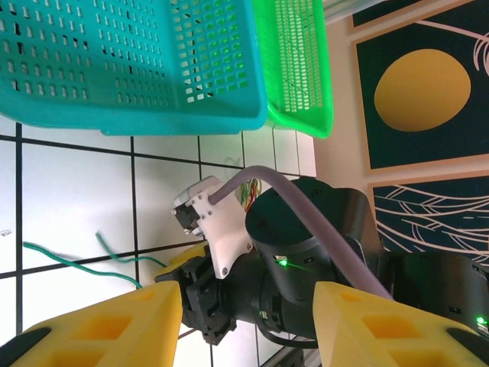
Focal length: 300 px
Prompt: Along the camera's axes (x right, y down, z forward), how many m is the tile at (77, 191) from the gripper's fingertips in x, in y, and in z? Make each value positive if it lies on that axis's positive side of the fingertips.
Response: [-0.145, -0.029, 0.167]

